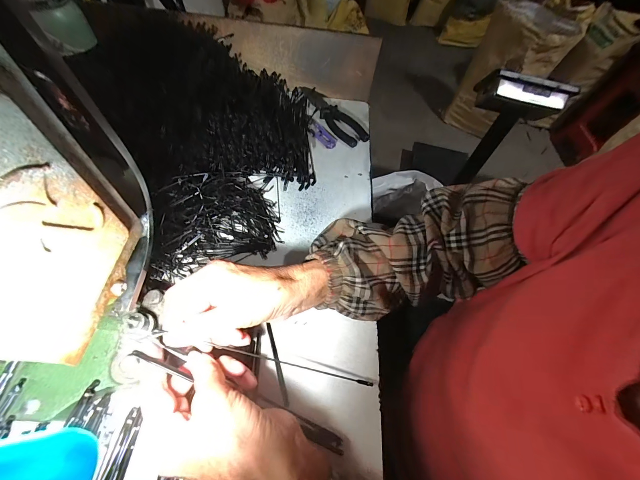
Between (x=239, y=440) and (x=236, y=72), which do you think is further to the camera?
(x=236, y=72)

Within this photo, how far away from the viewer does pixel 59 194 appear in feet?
0.394

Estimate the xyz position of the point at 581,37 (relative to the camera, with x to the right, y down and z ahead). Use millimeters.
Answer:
(1394, -1080, 1462)

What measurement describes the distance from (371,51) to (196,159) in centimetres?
36.3

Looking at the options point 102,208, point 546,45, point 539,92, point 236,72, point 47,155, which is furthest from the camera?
point 546,45

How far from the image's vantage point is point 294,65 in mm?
515

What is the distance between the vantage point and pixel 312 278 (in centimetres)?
25.3

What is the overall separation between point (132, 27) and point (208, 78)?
0.180 m

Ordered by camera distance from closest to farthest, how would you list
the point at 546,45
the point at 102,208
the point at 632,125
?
1. the point at 102,208
2. the point at 632,125
3. the point at 546,45

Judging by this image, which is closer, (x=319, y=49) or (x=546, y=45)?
(x=319, y=49)

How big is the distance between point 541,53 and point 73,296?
1984 mm

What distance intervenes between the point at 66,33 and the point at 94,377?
53.9cm

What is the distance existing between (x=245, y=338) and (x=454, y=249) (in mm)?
218

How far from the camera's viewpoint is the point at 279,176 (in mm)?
417

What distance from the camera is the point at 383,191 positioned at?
31.76 inches

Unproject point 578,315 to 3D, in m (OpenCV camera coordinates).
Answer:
(0.176, 0.051, 0.187)

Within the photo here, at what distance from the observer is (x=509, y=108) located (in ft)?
2.830

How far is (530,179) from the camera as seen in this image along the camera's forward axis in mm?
1966

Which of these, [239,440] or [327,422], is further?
[327,422]

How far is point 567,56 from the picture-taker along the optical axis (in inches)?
57.84

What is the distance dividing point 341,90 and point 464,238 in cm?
42.0

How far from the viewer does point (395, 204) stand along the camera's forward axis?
923 millimetres

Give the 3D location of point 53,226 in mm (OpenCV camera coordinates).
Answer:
(-114, -6, 117)
